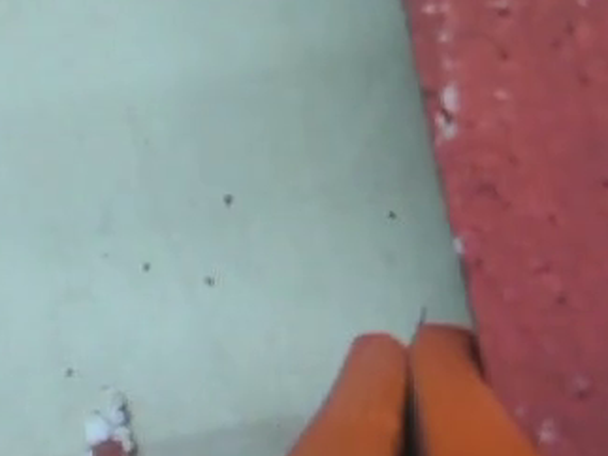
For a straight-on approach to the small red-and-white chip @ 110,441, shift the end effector 5 centimeters to the left and 2 centimeters down.
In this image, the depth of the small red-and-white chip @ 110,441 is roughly 15 centimeters.
